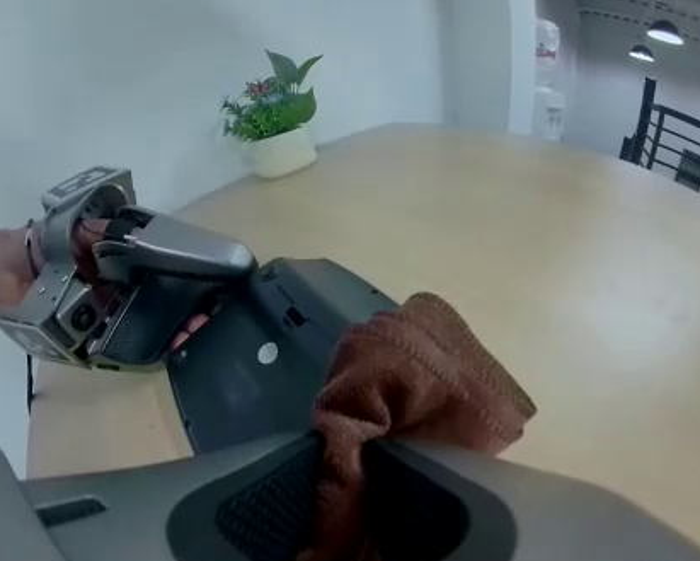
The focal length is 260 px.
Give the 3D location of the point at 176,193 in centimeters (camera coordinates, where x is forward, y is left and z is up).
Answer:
(45.4, 35.3, 18.2)

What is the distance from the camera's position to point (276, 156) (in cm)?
44.5

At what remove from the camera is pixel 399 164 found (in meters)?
0.417

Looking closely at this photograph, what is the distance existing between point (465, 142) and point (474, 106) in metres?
0.735

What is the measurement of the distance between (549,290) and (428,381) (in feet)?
0.446

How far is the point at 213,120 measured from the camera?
44.9 cm

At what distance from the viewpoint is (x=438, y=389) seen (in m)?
0.105

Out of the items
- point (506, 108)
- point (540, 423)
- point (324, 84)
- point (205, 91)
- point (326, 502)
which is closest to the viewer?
point (326, 502)

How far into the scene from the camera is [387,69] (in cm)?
69.4

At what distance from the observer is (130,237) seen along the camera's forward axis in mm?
129

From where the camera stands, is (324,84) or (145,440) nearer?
(145,440)

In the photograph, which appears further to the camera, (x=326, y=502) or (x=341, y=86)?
(x=341, y=86)

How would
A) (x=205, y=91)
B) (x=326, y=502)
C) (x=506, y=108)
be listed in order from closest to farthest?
(x=326, y=502) < (x=205, y=91) < (x=506, y=108)

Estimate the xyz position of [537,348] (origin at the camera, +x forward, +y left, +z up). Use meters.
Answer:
(0.133, -0.115, -0.040)

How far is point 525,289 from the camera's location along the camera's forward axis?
170mm

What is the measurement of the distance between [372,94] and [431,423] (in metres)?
0.871

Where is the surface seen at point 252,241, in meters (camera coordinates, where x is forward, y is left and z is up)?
(0.286, 0.113, 0.046)

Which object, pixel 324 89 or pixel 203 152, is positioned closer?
pixel 203 152

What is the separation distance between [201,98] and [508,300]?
61.1 centimetres

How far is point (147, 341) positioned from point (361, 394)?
0.152 meters

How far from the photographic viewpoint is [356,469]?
8.7cm

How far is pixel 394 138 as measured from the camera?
1.904ft

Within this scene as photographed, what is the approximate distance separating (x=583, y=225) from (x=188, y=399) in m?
0.389
